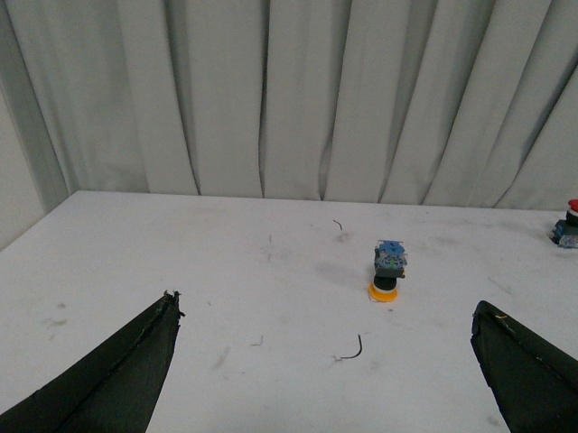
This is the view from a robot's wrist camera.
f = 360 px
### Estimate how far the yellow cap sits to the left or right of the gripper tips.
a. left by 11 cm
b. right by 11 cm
b. right by 11 cm

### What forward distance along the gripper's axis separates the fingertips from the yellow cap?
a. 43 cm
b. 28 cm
b. 28 cm

